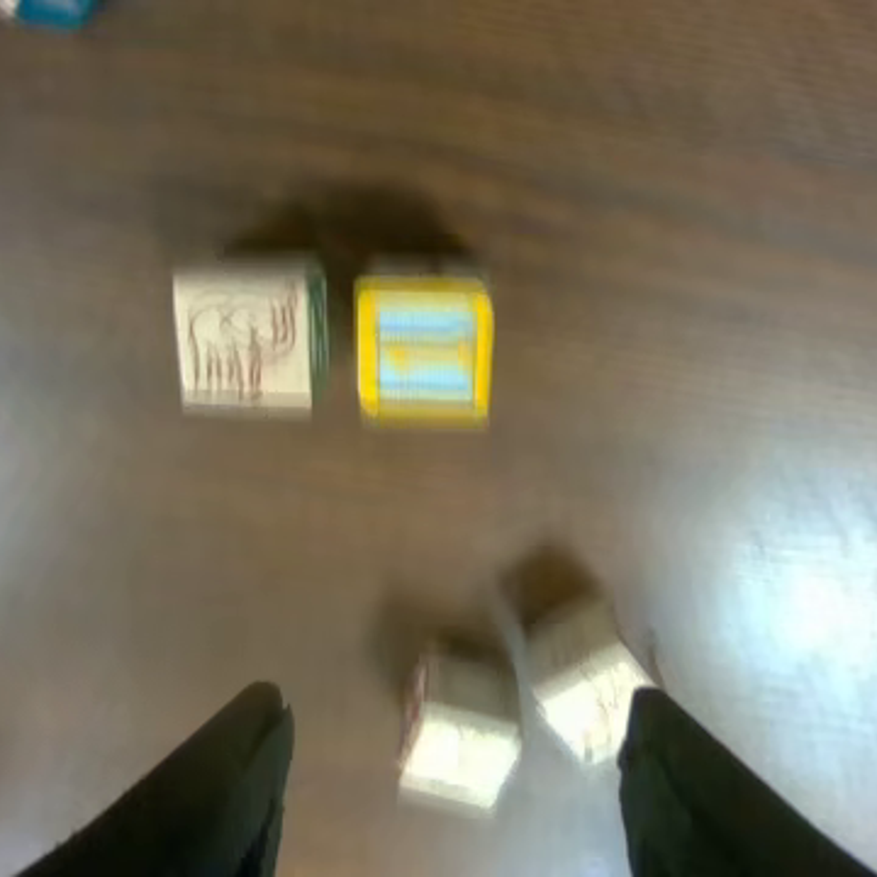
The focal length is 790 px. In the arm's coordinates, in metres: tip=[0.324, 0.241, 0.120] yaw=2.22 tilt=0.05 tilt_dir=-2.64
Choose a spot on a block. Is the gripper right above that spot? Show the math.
Block: pixel (249, 303)
Spot straight below the gripper: (450, 423)
Offset right in the image ≈ -0.045 m
Offset up in the image ≈ 0.029 m
Image right, in the arm's axes = (cos(yaw), sin(yaw)) = (cos(2.22), sin(2.22)) = (-0.605, 0.797)
Image up, in the arm's axes = (-sin(yaw), cos(yaw)) = (-0.797, -0.605)
Move = offset right · image right + offset up · image up = -0.045 · (-0.605, 0.797) + 0.029 · (-0.797, -0.605) = (0.004, -0.053) m
Target = tip + move = (0.324, 0.241) + (0.004, -0.053) = (0.328, 0.188) m
Length of the move = √(0.004² + (-0.053)²) = 0.053 m
Lined up (within 0.02 m)? 0.053 ≥ 0.02, so no
